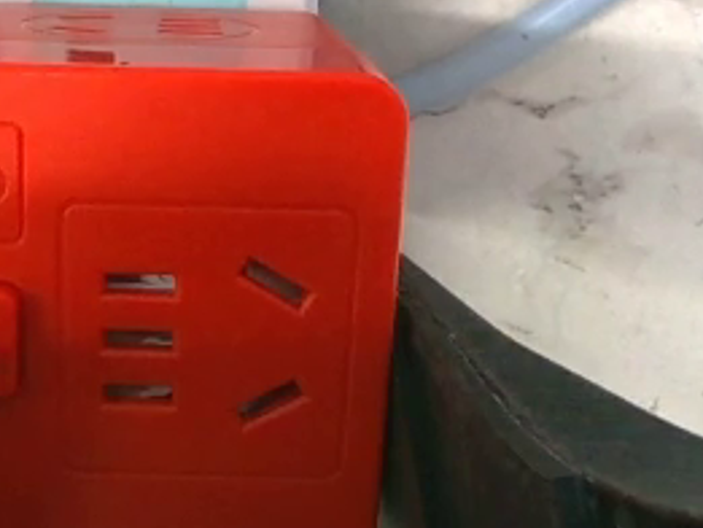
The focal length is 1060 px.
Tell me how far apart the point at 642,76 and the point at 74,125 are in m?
0.119

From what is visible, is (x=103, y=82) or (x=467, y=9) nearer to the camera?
(x=103, y=82)

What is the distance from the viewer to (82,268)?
105mm

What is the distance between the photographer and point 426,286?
0.426ft

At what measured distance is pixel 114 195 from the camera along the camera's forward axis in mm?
103

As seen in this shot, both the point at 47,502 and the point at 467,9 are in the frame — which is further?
the point at 467,9

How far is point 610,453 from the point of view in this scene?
84 millimetres

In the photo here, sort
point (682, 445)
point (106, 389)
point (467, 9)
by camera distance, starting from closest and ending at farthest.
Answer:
1. point (682, 445)
2. point (106, 389)
3. point (467, 9)

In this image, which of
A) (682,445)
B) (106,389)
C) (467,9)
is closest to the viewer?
(682,445)

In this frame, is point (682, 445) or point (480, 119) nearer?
point (682, 445)

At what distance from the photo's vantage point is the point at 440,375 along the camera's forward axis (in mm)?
108

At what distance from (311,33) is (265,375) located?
0.045 meters

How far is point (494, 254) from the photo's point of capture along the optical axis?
0.687 ft

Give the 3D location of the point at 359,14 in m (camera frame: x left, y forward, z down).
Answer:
(-0.002, 0.200, -0.047)

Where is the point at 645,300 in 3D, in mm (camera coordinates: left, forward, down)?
(-52, 203, 6)

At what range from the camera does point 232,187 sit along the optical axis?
4.13 inches

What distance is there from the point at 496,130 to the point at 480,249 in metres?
0.024

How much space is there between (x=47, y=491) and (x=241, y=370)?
25 mm

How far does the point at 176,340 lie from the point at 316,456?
2.0 cm

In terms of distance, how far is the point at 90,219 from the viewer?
0.341 ft

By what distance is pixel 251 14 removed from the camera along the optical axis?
0.151 meters

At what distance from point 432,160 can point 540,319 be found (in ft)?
0.120

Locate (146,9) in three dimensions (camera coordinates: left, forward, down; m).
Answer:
(0.031, 0.154, -0.038)
